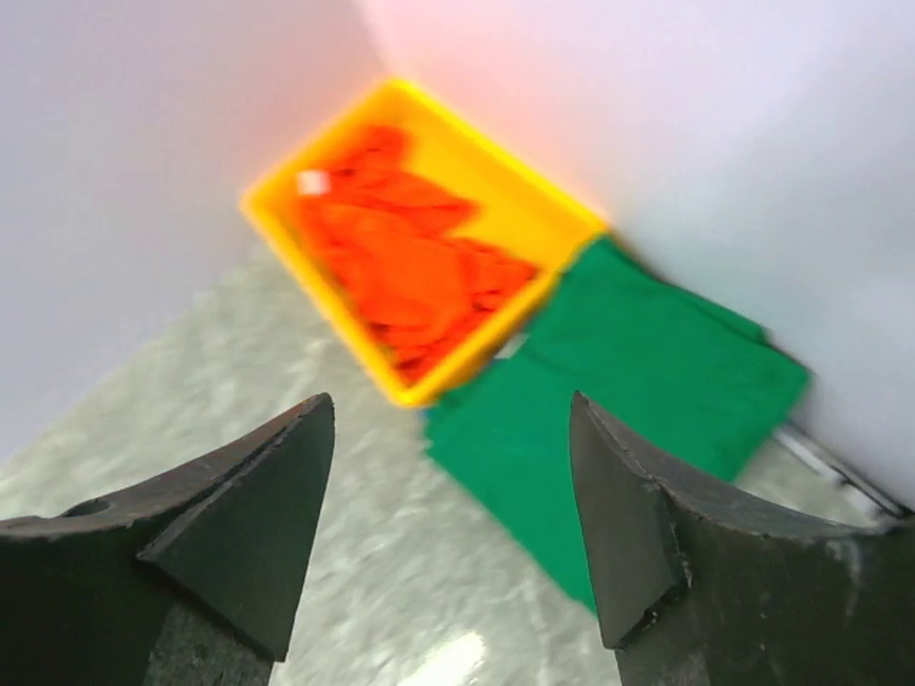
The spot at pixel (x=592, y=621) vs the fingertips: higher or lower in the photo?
Lower.
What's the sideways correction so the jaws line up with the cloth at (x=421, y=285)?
Left 4.6 centimeters.
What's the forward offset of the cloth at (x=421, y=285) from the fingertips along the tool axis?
32.5 centimeters.
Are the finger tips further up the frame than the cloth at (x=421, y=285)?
No.
